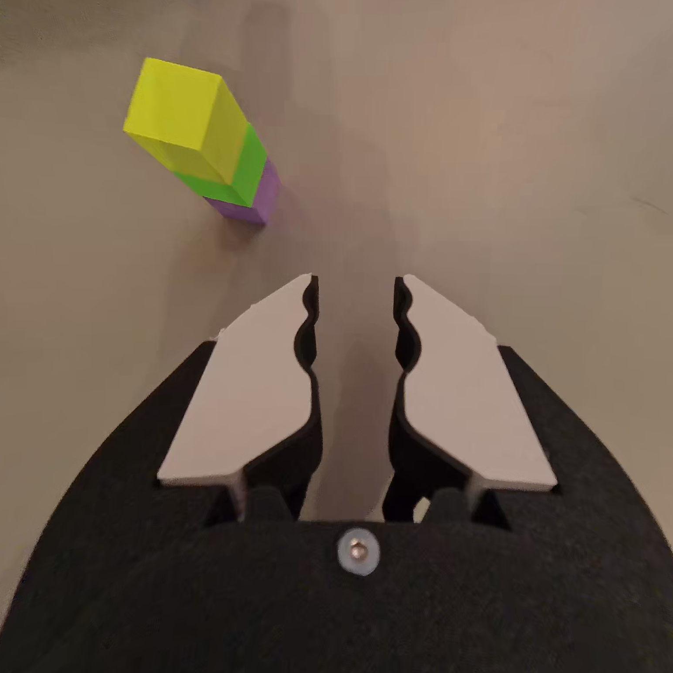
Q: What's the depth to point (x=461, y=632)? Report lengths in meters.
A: 0.045 m.
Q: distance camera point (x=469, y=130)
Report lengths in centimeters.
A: 17.0 cm.
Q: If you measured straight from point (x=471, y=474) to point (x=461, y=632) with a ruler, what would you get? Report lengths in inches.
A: 0.9 in.
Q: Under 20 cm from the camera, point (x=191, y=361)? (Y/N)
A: Y.
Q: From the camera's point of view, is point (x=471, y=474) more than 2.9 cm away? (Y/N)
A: Y.
